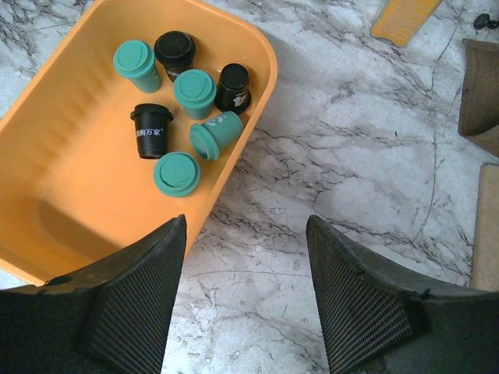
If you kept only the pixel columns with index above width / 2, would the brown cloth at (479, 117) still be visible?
yes

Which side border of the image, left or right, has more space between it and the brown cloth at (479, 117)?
left

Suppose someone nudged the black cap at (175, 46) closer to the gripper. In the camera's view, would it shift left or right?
right

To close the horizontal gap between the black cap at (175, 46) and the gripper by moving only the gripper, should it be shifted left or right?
left

